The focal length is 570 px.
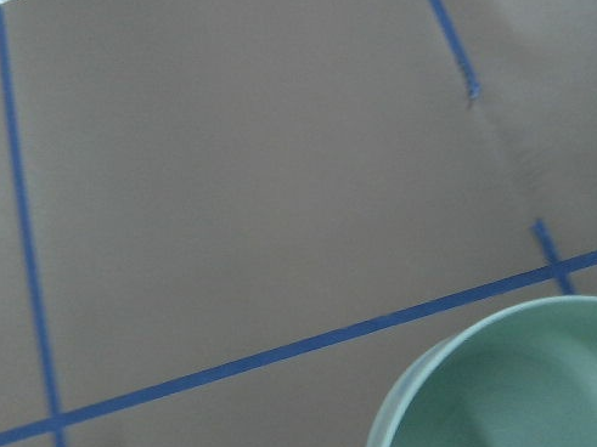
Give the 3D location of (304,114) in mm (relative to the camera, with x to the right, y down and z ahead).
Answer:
(5, -93, 483)

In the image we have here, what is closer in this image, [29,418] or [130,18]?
[29,418]

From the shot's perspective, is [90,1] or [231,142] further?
[90,1]

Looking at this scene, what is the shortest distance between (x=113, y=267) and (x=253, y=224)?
0.120 metres

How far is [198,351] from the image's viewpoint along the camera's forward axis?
1.447 feet

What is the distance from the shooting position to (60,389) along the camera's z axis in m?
0.450

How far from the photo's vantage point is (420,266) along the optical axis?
43.2cm

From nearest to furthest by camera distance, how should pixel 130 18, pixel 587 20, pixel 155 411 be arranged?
pixel 155 411 < pixel 587 20 < pixel 130 18

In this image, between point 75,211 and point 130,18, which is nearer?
point 75,211

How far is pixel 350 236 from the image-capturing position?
44.7 centimetres

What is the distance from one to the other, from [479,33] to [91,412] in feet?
1.445

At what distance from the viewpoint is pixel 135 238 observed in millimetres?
476

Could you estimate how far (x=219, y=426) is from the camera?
0.423 m

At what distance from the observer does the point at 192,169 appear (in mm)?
485

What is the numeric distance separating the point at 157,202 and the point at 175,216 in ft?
0.071

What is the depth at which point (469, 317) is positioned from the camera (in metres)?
0.416

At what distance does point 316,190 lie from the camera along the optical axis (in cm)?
46.2

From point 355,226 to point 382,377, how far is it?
11.7cm

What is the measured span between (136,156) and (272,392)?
23.2 cm

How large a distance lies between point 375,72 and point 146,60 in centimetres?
20.9

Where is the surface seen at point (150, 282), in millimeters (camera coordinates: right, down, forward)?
(-119, 47, 463)

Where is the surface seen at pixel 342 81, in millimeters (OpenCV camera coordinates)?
(38, -123, 486)

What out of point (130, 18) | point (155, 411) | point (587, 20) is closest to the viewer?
point (155, 411)
